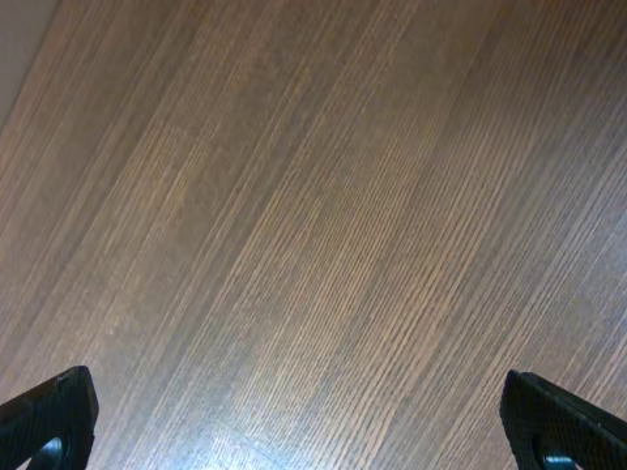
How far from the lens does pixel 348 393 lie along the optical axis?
27.0cm

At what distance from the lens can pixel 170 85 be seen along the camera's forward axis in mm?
327

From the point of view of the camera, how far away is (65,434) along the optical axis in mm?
82

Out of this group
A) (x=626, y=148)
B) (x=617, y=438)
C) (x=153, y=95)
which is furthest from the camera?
(x=153, y=95)

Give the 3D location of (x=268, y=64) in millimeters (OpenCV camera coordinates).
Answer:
(-33, -125, 309)

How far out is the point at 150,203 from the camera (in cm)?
32.0

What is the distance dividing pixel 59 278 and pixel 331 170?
0.763 ft

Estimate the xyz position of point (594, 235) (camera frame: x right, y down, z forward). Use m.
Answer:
(0.163, 0.000, 0.246)

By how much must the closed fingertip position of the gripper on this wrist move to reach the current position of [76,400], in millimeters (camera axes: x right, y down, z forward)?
(-47, -1, -9)

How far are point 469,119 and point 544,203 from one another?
6.9cm

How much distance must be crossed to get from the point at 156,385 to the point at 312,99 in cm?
23.3

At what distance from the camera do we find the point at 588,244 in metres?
0.246

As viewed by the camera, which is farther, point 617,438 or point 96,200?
point 96,200

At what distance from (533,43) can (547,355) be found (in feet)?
0.628

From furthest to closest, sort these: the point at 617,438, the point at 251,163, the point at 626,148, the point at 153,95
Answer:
the point at 153,95 > the point at 251,163 > the point at 626,148 > the point at 617,438

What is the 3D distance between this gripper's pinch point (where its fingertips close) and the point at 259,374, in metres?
0.203

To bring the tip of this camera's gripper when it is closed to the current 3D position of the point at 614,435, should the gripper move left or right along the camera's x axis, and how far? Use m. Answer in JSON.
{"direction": "right", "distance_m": 0.047}

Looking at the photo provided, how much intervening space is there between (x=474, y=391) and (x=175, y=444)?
0.205 meters

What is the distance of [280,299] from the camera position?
0.944 feet

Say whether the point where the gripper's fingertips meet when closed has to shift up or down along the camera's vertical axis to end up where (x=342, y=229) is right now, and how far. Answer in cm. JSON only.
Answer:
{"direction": "up", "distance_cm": 3.8}

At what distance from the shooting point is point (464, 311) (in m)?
0.258

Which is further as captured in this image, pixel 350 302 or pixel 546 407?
pixel 350 302

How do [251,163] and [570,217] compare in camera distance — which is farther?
[251,163]

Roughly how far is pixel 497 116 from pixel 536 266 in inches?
3.78

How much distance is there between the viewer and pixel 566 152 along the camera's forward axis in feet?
0.834

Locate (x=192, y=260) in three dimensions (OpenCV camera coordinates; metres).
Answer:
(-0.088, 0.018, 0.307)

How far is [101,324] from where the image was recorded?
1.050ft
